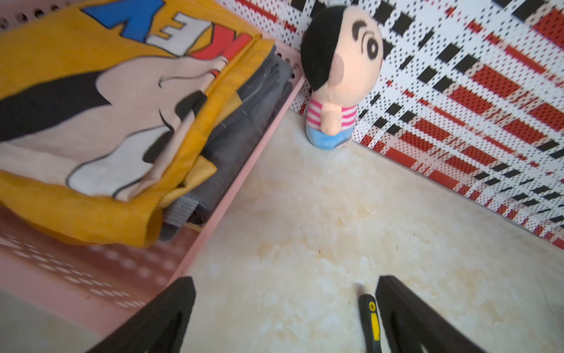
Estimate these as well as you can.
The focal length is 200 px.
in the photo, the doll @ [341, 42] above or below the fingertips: above
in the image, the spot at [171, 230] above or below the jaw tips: above
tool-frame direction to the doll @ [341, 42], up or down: up
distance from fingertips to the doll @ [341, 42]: 8.7 in
